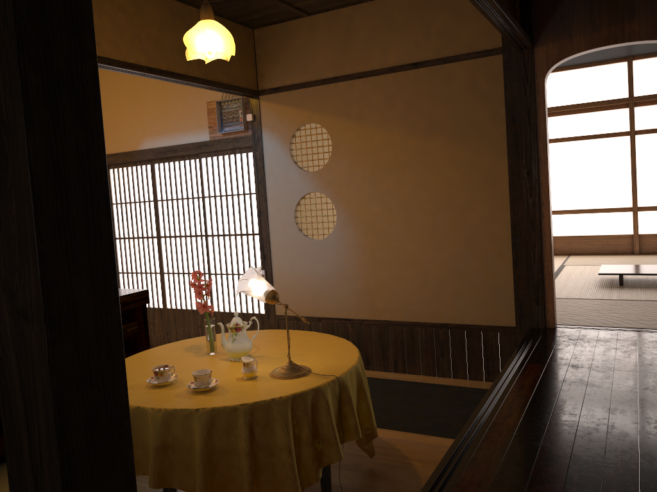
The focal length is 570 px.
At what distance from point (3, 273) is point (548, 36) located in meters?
4.04

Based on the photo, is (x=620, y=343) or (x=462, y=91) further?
(x=462, y=91)

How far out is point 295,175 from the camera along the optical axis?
198 inches

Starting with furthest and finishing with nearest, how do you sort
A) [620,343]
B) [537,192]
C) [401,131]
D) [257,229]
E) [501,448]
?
[257,229] → [401,131] → [537,192] → [620,343] → [501,448]

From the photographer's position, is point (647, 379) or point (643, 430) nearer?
point (643, 430)

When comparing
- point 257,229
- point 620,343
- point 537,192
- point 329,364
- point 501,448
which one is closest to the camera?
point 501,448

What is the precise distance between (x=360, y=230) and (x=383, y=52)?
1446 millimetres

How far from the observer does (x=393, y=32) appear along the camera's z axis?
4.48m

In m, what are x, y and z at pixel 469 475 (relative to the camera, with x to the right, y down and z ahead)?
(0.53, 0.91, 2.11)

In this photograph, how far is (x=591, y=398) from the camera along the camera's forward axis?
277 cm

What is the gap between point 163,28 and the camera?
4.12 meters

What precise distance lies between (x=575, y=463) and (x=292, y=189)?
3.39m

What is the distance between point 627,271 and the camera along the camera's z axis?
557 centimetres

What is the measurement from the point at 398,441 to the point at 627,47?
5.81 meters

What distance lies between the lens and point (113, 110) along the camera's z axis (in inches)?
236

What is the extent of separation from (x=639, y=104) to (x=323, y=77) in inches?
191

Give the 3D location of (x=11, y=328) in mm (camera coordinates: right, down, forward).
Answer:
(-383, 120, 686)

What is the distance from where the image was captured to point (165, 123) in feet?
18.7

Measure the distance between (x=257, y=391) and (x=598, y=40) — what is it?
3.19 metres

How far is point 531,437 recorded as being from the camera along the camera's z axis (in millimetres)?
2387

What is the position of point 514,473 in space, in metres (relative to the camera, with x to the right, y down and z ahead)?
(0.69, 0.90, 2.11)

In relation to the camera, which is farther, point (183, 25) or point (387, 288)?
point (387, 288)

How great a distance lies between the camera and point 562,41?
3914 mm
